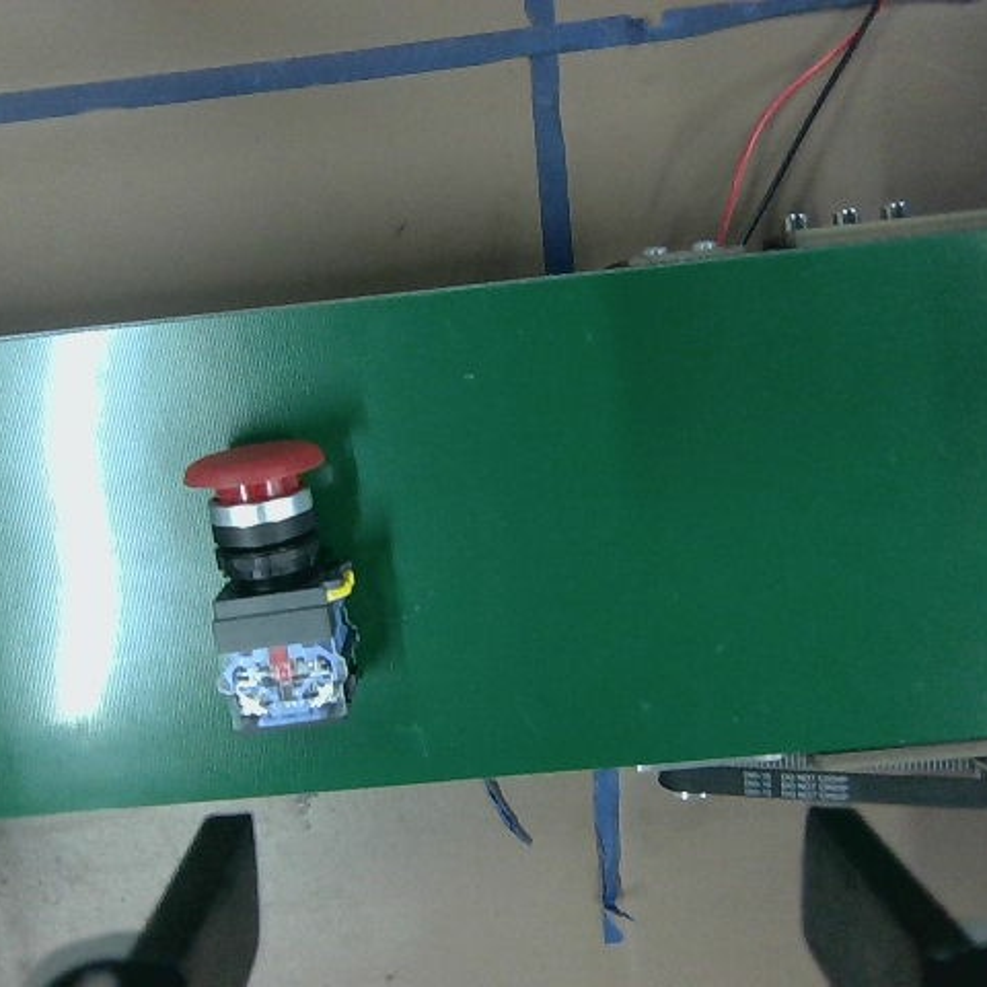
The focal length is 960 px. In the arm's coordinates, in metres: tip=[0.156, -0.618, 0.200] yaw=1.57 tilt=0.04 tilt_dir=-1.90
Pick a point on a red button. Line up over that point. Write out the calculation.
Red button: pixel (247, 473)
Spot straight below the gripper: (509, 638)
Gap right in the picture ≈ -0.069 m
Gap up in the picture ≈ 0.055 m
Picture right, in the arm's axes = (cos(yaw), sin(yaw)) = (cos(1.57), sin(1.57)) = (0.001, 1.000)
Picture up, in the arm's axes = (-sin(yaw), cos(yaw)) = (-1.000, 0.001)
Move = gap right * picture right + gap up * picture up = -0.069 * (0.001, 1.000) + 0.055 * (-1.000, 0.001) = (-0.055, -0.069) m
New position = tip + move = (0.156, -0.618) + (-0.055, -0.069) = (0.101, -0.687) m
Length of the move = sqrt((-0.055)^2 + (-0.069)^2) = 0.088 m
Lined up to begin with (within 0.02 m)? 0.088 >= 0.02, so no
